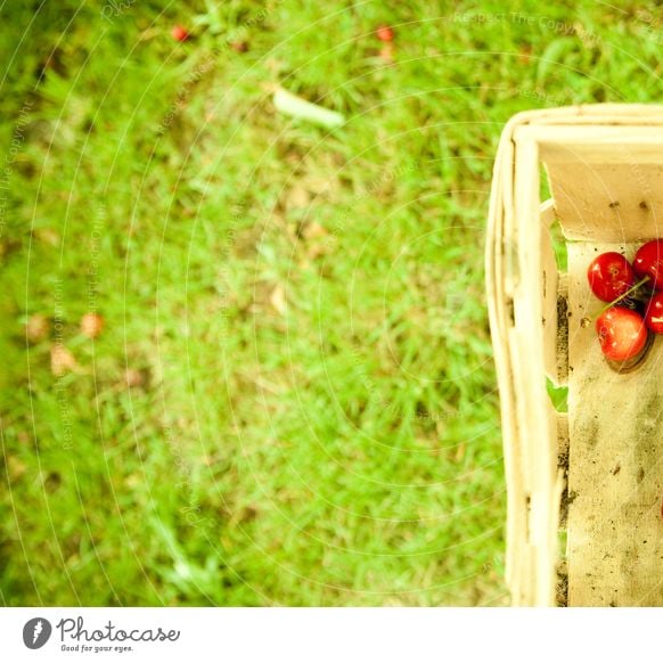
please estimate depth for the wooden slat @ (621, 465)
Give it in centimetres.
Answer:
around 46.4 cm
